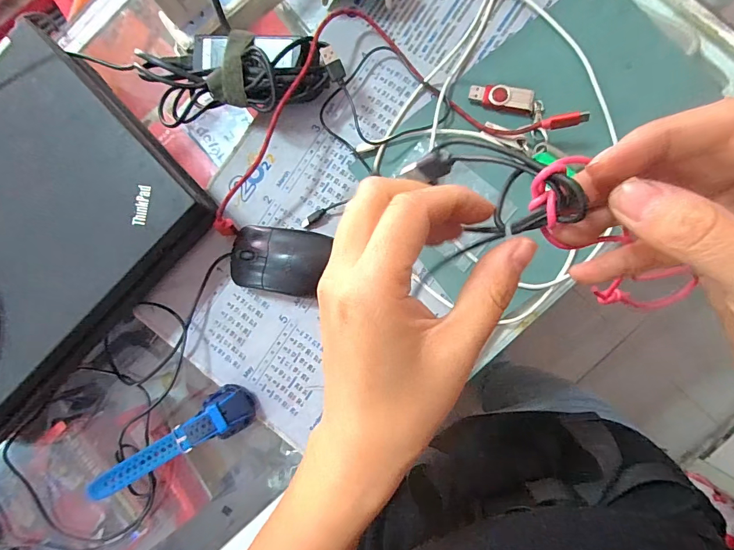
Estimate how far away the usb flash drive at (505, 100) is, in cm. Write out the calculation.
Edges: (468, 92), (534, 103)
Actual size ≈ 5.7 cm
Size in pixels = √((534 - 468)² + (103 - 92)²) = 67 px
Focal length ≈ 390 px
Distance = focal length · actual size / size in pixels = 390 · 5.7 / 67 = 33.2 cm
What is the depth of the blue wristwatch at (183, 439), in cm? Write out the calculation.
Edges: (94, 501), (248, 390)
Actual size ≈ 16.7 cm
Size in pixels = √((248 - 94)² + (501 - 390)²) = 190 px
Distance = focal length · actual size / size in pixels = 390 · 16.7 / 190 = 34.3 cm
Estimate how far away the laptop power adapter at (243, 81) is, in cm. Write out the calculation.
Edges: (139, 77), (319, 47)
Actual size ≈ 15.9 cm
Size in pixels = √((319 - 139)² + (77 - 47)²) = 182 px
Distance = focal length · actual size / size in pixels = 390 · 15.9 / 182 = 34.1 cm
